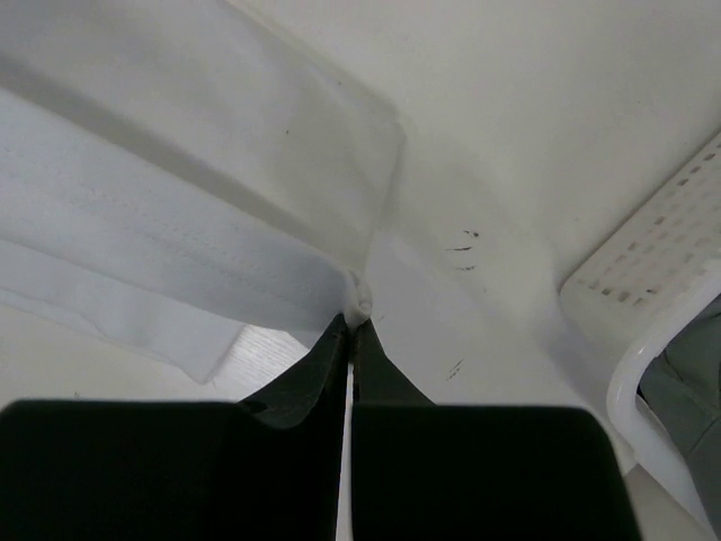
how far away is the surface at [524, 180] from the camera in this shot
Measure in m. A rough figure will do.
0.26 m

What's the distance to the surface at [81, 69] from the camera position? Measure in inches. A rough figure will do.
8 in

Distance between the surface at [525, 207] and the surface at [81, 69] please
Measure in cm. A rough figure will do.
24 cm

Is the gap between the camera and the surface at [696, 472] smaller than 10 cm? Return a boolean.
false

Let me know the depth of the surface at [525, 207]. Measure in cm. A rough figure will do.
27 cm

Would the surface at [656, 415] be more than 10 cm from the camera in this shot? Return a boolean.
true

